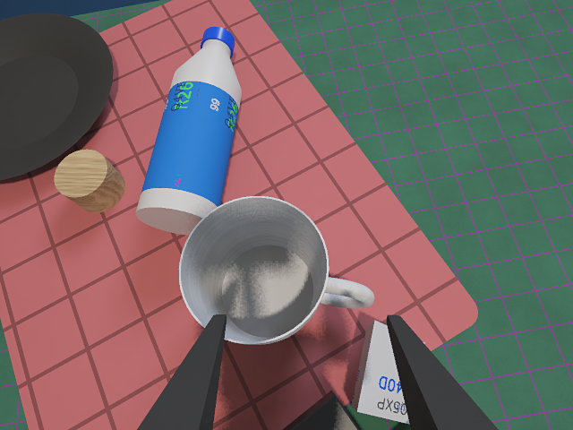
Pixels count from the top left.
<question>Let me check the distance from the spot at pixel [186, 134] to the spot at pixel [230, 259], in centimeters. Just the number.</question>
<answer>10.1</answer>
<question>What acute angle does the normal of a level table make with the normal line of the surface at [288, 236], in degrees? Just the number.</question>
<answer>82</answer>
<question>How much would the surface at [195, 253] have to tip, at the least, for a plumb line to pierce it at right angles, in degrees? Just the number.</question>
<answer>87</answer>
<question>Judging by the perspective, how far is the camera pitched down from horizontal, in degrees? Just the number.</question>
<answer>68</answer>
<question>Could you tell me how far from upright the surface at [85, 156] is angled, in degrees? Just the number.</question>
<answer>90</answer>
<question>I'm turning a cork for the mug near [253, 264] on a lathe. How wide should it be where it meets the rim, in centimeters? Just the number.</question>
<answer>8.8</answer>
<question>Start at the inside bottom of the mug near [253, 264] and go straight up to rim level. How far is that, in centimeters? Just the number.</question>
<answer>7.7</answer>
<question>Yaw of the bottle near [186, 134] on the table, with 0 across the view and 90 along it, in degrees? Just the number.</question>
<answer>83</answer>
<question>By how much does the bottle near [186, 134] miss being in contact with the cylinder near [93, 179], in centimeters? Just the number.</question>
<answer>3.6</answer>
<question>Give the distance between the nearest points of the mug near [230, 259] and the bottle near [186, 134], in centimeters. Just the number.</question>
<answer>1.5</answer>
